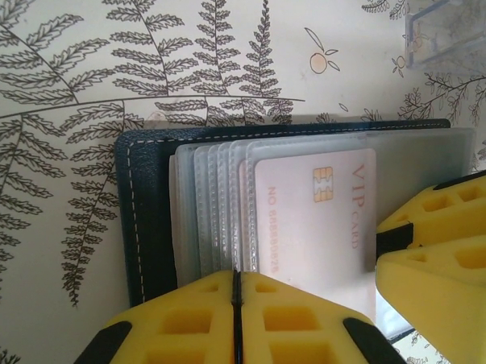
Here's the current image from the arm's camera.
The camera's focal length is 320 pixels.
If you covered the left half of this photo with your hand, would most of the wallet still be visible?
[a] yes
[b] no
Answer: a
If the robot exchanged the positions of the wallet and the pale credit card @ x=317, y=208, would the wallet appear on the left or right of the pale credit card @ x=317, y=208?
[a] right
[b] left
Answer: b
